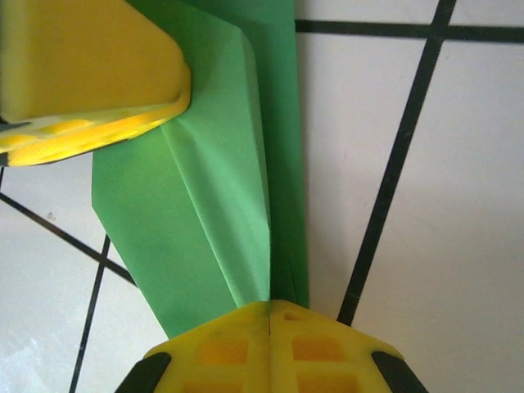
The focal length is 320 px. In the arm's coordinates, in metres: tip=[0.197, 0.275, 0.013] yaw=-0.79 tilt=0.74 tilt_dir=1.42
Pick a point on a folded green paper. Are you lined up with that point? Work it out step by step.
Folded green paper: pixel (221, 205)
Where the gripper would land, going straight down: (276, 315)
Error right in the picture: about -0.014 m
Error up in the picture: about 0.033 m
Picture right, in the arm's axes = (cos(yaw), sin(yaw)) = (cos(-0.79), sin(-0.79)) = (0.704, -0.710)
Picture up, in the arm's axes = (-sin(yaw), cos(yaw)) = (0.710, 0.704)
Move = error right * picture right + error up * picture up = -0.014 * (0.704, -0.710) + 0.033 * (0.710, 0.704) = (0.014, 0.033) m
New position = tip + move = (0.197, 0.275) + (0.014, 0.033) = (0.211, 0.308) m
Distance to move = sqrt(0.014^2 + 0.033^2) = 0.036 m
Lined up (within 0.02 m)? 0.036 >= 0.02, so no
